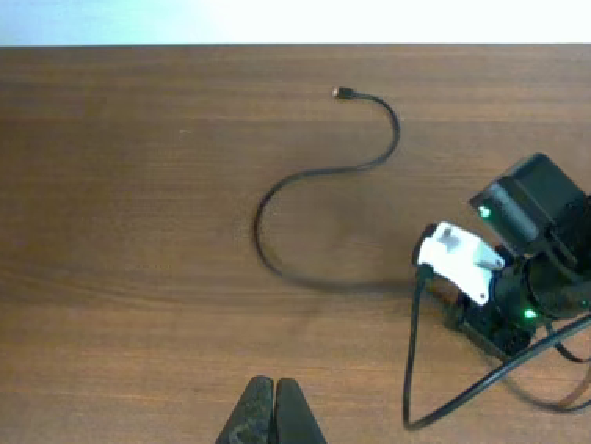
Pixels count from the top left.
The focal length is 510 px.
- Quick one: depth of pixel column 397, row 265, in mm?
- about 604 mm
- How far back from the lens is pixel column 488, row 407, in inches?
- about 20.7 in
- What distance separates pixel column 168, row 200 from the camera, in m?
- about 0.657 m
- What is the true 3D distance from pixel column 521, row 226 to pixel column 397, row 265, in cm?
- about 22.8 cm
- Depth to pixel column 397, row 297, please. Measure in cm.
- about 58.6 cm
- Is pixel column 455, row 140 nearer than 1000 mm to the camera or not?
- yep
